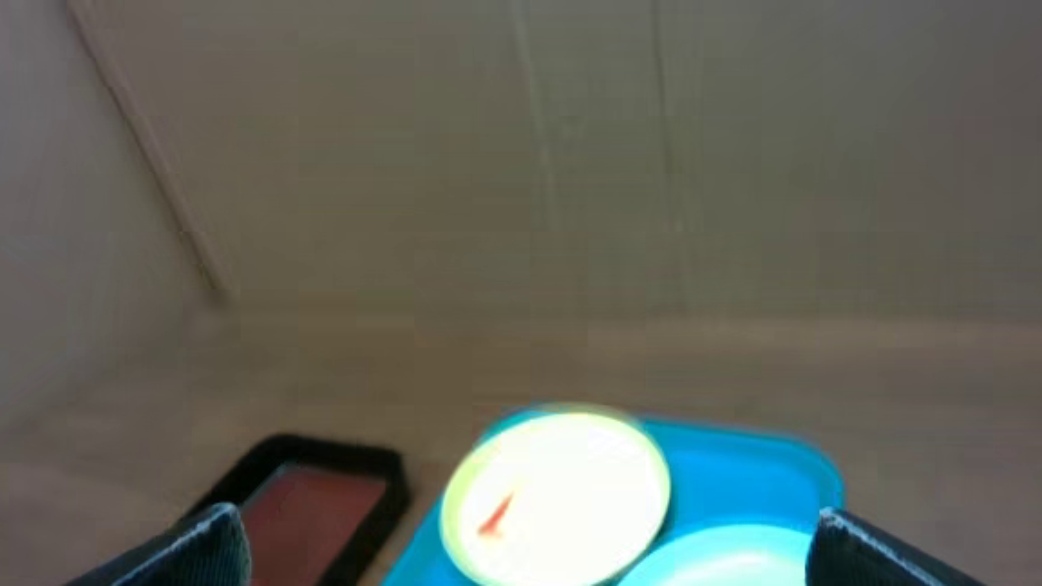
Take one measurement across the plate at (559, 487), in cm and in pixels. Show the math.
Physical size ~ 18.1 cm
Edges: (451, 556), (658, 452)
Size in the image = sqrt((658 - 451)**2 + (556 - 452)**2) = 232 px
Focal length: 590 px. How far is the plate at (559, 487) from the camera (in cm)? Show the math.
Distance from the camera = focal length * physical size / size in the image = 590 * 18.1 / 232 = 46.0 cm
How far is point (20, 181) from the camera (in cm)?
80.9
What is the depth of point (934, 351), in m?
0.528
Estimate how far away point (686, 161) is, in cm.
58.9
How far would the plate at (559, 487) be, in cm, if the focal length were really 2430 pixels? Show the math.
Distance from the camera = focal length * physical size / size in the image = 2430 * 18.1 / 232 = 189.6 cm
